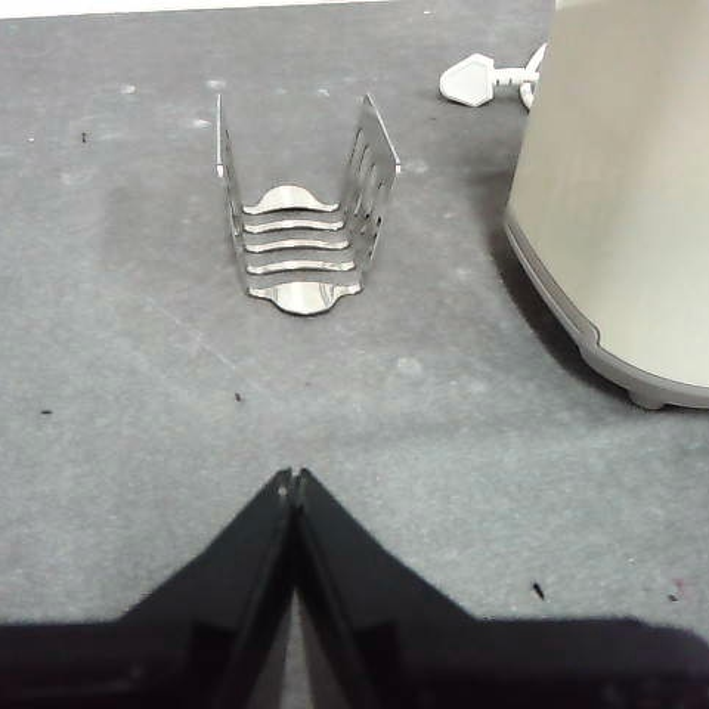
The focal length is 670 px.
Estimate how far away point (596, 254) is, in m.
0.239
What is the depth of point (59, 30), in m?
0.605
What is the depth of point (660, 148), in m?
0.203
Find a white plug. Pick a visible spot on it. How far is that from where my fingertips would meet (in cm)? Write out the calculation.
Where the fingertips would meet: pixel (292, 490), depth ≈ 13.3 cm
White plug: pixel (470, 81), depth ≈ 47.6 cm
Forward = object depth - fingertip depth = 47.6 - 13.3 = 34.3 cm
Right of the fingertips ≈ 12.5 cm
Down from the fingertips ≈ -22.0 cm
Distance = sqrt(forward^2 + right^2 + down^2) = sqrt(34.3^2 + 12.5^2 + (-22.0)^2) = 42.6 cm
